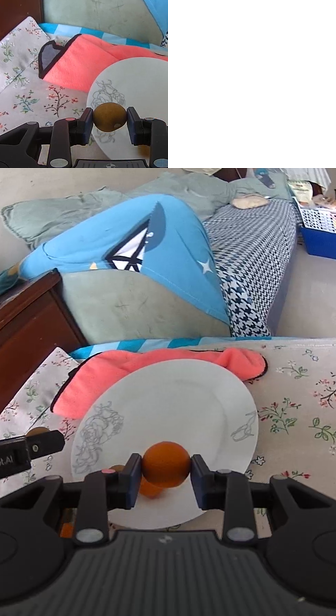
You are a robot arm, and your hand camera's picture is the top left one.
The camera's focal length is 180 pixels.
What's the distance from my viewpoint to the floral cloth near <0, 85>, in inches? Approximately 11.1 inches.
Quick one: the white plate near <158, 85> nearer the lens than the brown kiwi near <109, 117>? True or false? False.
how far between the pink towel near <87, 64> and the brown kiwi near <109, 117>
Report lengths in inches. Around 6.2 inches, point to point.
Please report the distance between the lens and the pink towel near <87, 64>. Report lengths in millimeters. The depth is 286 millimeters.
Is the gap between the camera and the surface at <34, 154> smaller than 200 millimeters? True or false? True.
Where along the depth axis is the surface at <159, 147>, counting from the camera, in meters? The surface at <159, 147> sits about 0.071 meters away.
